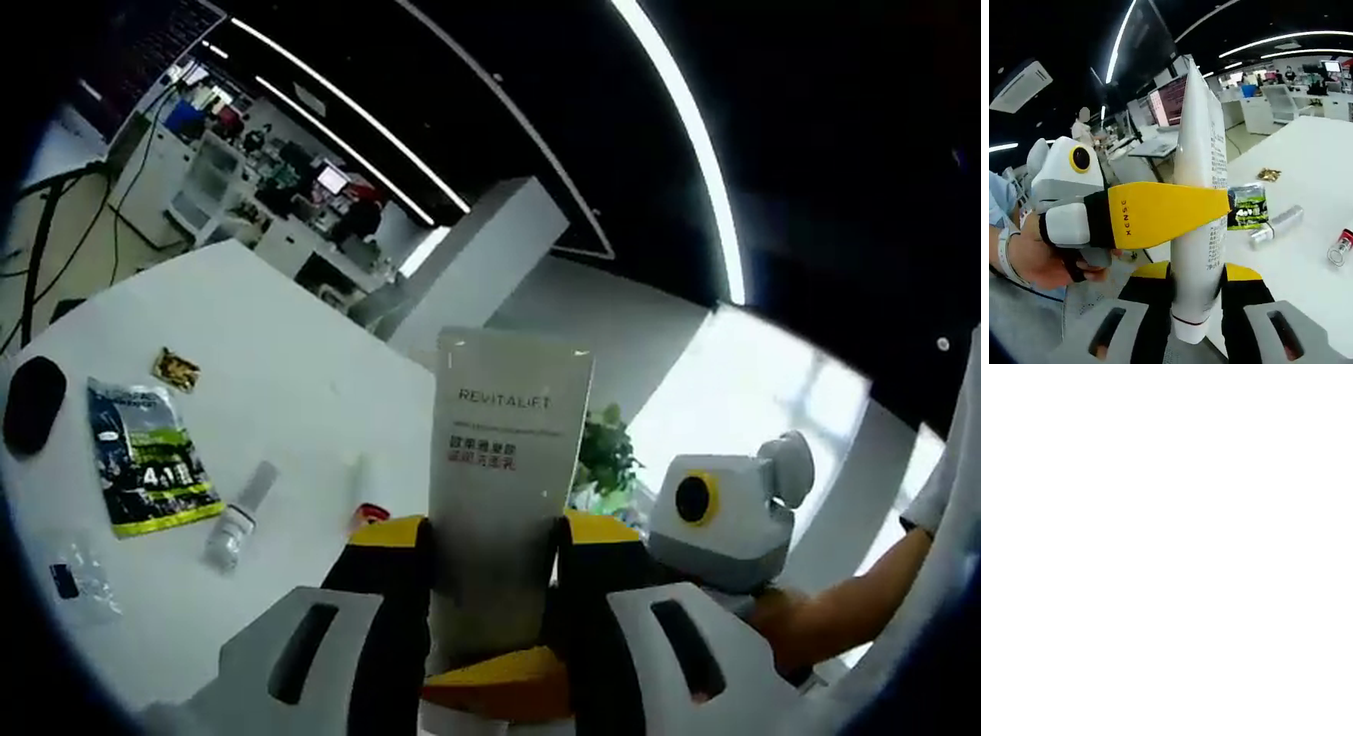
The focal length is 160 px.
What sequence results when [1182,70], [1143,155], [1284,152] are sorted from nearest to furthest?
[1284,152], [1143,155], [1182,70]

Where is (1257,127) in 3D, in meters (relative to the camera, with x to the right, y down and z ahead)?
(1.479, -0.978, 2.395)

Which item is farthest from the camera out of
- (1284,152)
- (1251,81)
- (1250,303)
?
(1251,81)

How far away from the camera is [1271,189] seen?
34.2cm

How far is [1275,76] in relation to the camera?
3.748 meters

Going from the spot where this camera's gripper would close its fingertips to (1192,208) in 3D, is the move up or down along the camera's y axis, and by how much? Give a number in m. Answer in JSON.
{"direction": "up", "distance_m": 0.051}

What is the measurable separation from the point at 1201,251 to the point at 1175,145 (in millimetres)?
515

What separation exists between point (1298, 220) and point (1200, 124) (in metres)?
0.295

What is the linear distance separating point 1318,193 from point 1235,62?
596.8 centimetres

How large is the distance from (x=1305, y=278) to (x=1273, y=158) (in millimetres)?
409

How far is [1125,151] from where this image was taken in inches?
61.32

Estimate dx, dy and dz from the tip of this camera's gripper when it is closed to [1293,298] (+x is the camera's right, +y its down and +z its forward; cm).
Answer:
(13.6, 10.4, 0.9)

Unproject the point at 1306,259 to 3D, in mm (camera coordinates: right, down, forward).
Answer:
(213, 124, 167)

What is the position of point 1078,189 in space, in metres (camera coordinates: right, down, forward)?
(-0.083, 0.005, 0.125)

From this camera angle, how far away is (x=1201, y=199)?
69mm

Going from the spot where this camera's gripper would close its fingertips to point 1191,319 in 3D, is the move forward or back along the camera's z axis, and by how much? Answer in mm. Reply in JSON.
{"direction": "back", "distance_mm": 44}

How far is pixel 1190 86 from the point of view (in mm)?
81

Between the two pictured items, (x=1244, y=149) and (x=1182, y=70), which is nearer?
(x=1244, y=149)

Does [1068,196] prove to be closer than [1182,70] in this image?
Yes

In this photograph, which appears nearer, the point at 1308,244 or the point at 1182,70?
the point at 1308,244

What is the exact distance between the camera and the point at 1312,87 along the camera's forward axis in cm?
132.5

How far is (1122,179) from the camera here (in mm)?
1652

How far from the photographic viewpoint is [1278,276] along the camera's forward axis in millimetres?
174

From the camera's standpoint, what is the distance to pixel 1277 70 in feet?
11.616

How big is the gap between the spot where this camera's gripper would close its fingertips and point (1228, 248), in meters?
0.175

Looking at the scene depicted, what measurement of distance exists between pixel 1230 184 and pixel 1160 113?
554 mm

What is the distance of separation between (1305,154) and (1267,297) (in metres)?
0.542
